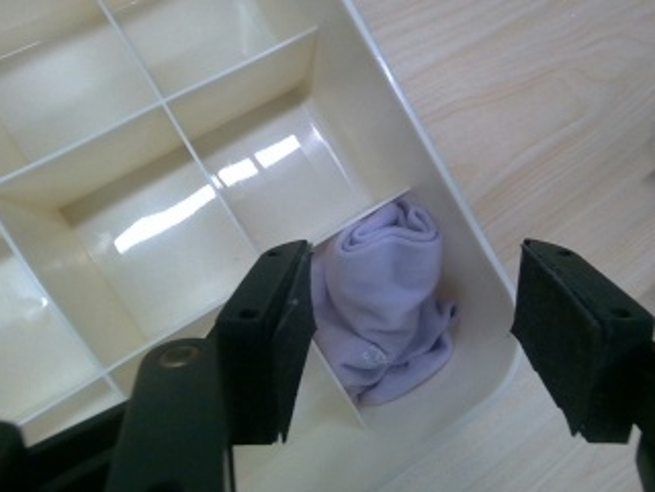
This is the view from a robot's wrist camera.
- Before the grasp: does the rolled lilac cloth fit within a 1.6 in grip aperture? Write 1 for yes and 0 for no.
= 0
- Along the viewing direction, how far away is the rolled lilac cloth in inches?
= 6.2
